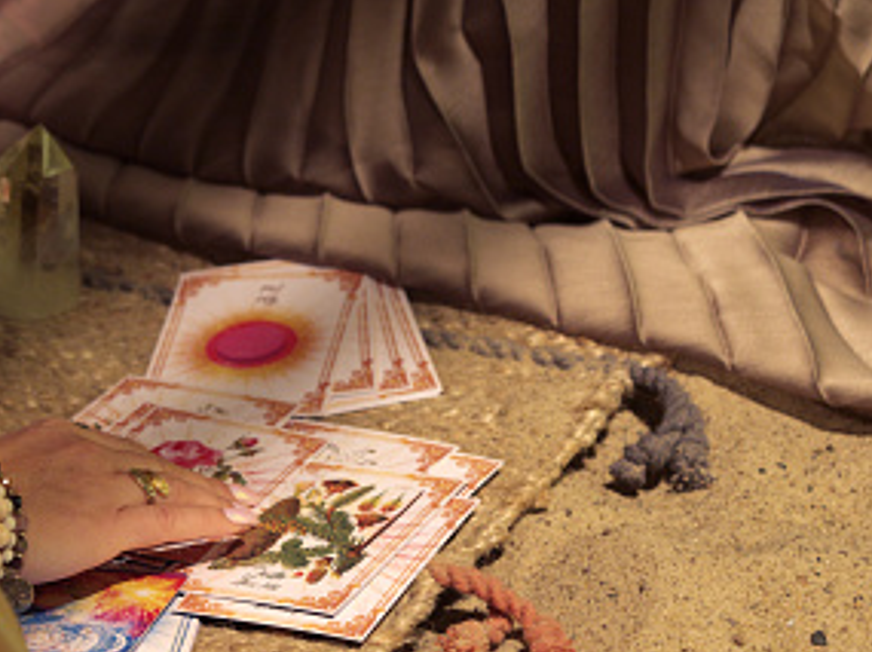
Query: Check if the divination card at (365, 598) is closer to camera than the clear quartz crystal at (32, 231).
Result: Yes
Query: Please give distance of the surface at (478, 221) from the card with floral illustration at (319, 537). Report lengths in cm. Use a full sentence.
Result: Going straight from the surface at (478, 221) to the card with floral illustration at (319, 537) covers 24.0 centimeters.
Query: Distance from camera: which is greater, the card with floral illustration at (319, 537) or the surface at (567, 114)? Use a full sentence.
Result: For the card with floral illustration at (319, 537) versus the surface at (567, 114), the deeper object is the surface at (567, 114).
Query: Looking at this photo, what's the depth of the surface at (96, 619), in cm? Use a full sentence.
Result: The surface at (96, 619) has a depth from the camera of 87.0 centimeters.
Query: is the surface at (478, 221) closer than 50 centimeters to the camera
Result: No
